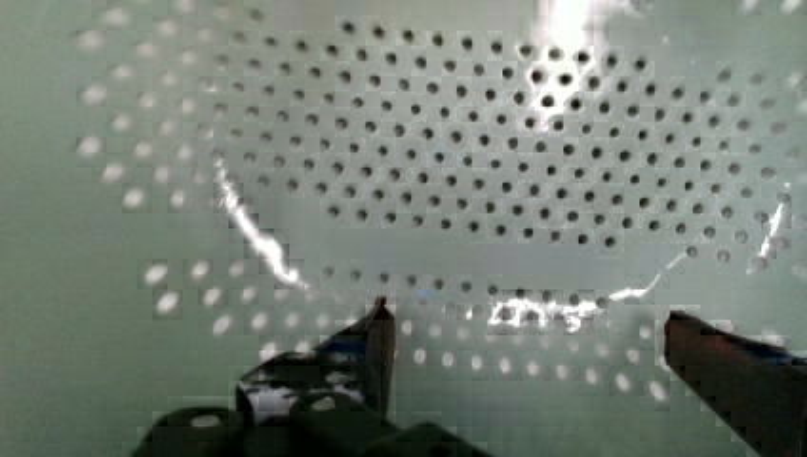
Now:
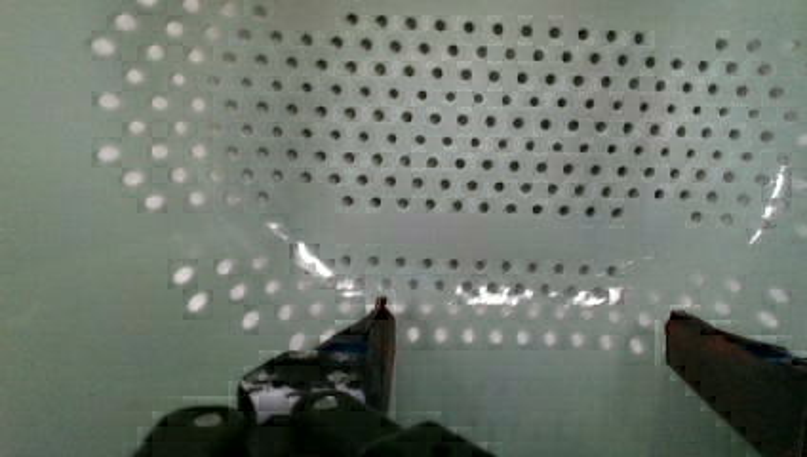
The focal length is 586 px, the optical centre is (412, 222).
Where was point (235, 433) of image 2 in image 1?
on the gripper
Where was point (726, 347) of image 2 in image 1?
on the gripper
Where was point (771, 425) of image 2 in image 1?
on the gripper
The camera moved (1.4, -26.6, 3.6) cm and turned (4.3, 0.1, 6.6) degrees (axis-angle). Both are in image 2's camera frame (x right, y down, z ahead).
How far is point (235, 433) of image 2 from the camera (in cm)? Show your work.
Same point in image 1: it moves with the camera, so can't triangulate
Estimated depth ≈ 9.4 cm
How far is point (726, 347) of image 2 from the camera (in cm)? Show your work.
Same point in image 1: it moves with the camera, so can't triangulate
Estimated depth ≈ 14.2 cm
